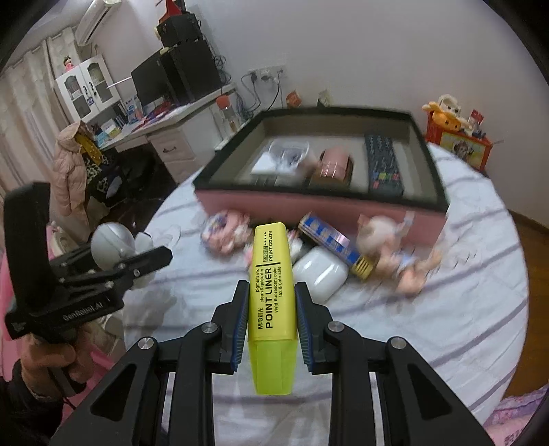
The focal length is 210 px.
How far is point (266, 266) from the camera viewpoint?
0.121m

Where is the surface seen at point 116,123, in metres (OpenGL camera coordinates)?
(-1.653, 1.196, -1.577)

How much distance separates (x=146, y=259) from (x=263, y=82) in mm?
1250

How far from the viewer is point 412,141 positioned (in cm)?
25.4

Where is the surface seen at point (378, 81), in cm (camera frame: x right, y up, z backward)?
(53.9, 76.8, -74.4)

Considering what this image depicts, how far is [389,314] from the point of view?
14.5cm

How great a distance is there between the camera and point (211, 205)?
25.7 centimetres

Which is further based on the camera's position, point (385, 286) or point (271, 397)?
point (385, 286)

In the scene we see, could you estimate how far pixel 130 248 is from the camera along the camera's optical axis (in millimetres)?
142

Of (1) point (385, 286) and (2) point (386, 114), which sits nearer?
(1) point (385, 286)

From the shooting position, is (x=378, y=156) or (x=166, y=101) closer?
(x=378, y=156)

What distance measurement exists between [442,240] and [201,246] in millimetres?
274

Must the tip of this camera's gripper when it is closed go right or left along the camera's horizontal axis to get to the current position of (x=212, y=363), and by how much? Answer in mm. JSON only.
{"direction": "left", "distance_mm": 22}

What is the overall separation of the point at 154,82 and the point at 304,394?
69.13 inches

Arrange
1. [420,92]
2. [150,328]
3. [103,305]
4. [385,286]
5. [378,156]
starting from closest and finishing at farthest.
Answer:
1. [103,305]
2. [385,286]
3. [150,328]
4. [378,156]
5. [420,92]

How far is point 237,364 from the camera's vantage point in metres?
0.068

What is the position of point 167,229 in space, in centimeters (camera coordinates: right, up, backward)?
(-14.8, 0.9, -28.0)

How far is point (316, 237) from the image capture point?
0.611 feet

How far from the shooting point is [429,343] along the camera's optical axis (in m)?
0.117

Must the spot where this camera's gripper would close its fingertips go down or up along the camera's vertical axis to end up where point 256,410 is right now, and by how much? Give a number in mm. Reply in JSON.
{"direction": "down", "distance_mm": 97}

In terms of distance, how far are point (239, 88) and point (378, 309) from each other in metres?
1.385

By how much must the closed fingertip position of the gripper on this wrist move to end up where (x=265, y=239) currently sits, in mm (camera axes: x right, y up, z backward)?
(-4, 34, -3)

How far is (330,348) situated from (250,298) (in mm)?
53

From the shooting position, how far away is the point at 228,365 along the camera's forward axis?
0.064 meters

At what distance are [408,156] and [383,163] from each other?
0.073 m

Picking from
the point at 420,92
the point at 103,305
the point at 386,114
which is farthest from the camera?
the point at 420,92

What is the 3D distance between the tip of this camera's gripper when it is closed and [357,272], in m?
0.081
